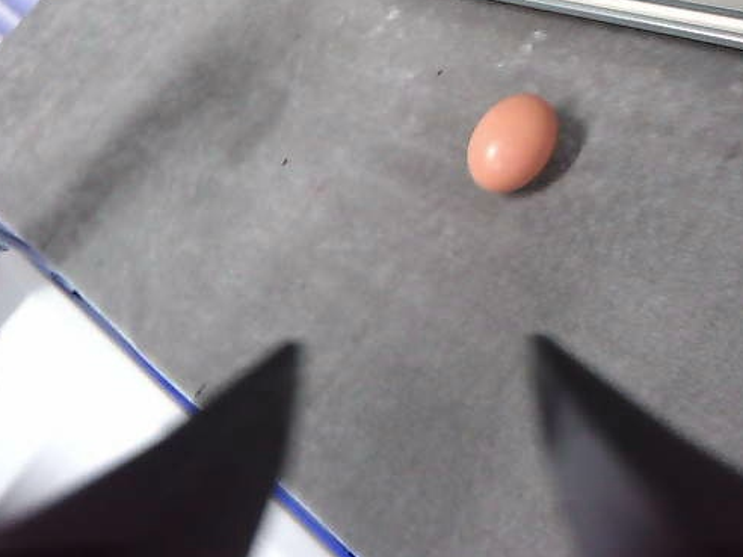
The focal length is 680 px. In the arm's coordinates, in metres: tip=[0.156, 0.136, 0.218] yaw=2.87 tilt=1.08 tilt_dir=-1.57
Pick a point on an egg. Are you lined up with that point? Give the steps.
Egg: pixel (514, 138)
Going straight down, the gripper lands at: (638, 551)
Offset right in the picture ≈ -0.018 m
Offset up in the picture ≈ 0.185 m
Picture right, in the arm's axes = (cos(yaw), sin(yaw)) = (cos(2.87), sin(2.87)) = (-0.963, 0.268)
Picture up, in the arm's axes = (-sin(yaw), cos(yaw)) = (-0.268, -0.963)
Move = offset right · picture right + offset up · picture up = -0.018 · (-0.963, 0.268) + 0.185 · (-0.268, -0.963) = (-0.032, -0.183) m
Goal = tip + move = (0.156, 0.136) + (-0.032, -0.183) = (0.124, -0.047) m
Length of the move = √((-0.032)² + (-0.183)²) = 0.186 m
Lined up (within 0.02 m)? 0.186 ≥ 0.02, so no
